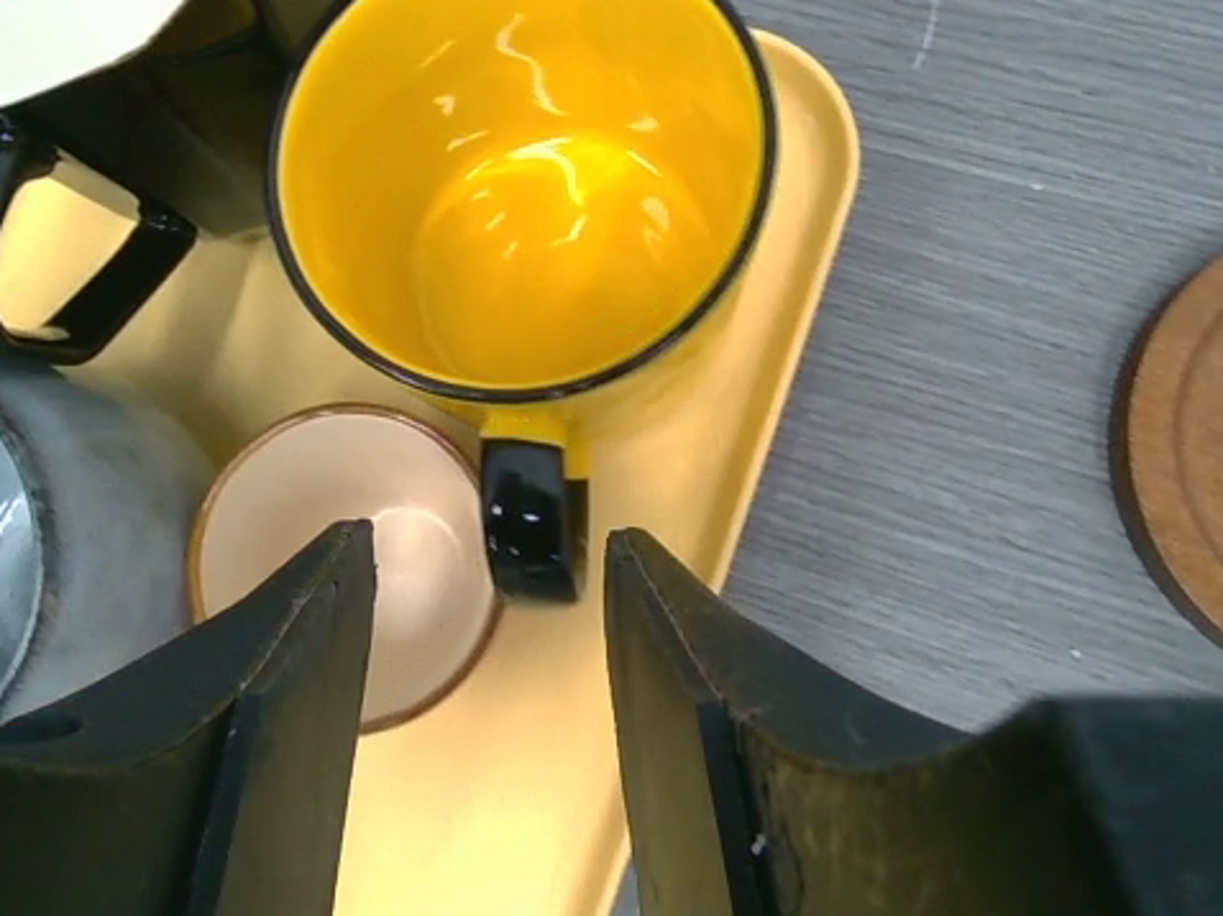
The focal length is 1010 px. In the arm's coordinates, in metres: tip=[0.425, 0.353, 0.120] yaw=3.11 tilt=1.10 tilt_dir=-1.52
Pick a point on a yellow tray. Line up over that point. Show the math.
Yellow tray: pixel (489, 830)
Where the gripper would land: (506, 559)
Offset right in the image ≈ -0.014 m
Offset up in the image ≈ -0.056 m
Image right, in the arm's axes = (cos(yaw), sin(yaw)) = (cos(3.11), sin(3.11)) = (-1.000, 0.032)
Image up, in the arm's axes = (-sin(yaw), cos(yaw)) = (-0.032, -1.000)
Move = offset right × image right + offset up × image up = -0.014 × (-1.000, 0.032) + (-0.056) × (-0.032, -1.000) = (0.016, 0.056) m
Goal = tip + move = (0.425, 0.353) + (0.016, 0.056) = (0.441, 0.409) m
Distance to move = √(0.016² + 0.056²) = 0.058 m
Lined up before the move (within 0.02 m)? 0.058 ≥ 0.02, so no
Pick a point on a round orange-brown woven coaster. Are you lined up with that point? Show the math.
Round orange-brown woven coaster: pixel (1221, 454)
Where the gripper would land: (506, 559)
Offset right in the image ≈ 0.150 m
Offset up in the image ≈ 0.027 m
Image right, in the arm's axes = (cos(yaw), sin(yaw)) = (cos(3.11), sin(3.11)) = (-1.000, 0.032)
Image up, in the arm's axes = (-sin(yaw), cos(yaw)) = (-0.032, -1.000)
Move = offset right × image right + offset up × image up = 0.150 × (-1.000, 0.032) + 0.027 × (-0.032, -1.000) = (-0.151, -0.022) m
Goal = tip + move = (0.425, 0.353) + (-0.151, -0.022) = (0.274, 0.331) m
Distance to move = √((-0.151)² + (-0.022)²) = 0.153 m
Lined up (within 0.02 m)? 0.153 ≥ 0.02, so no
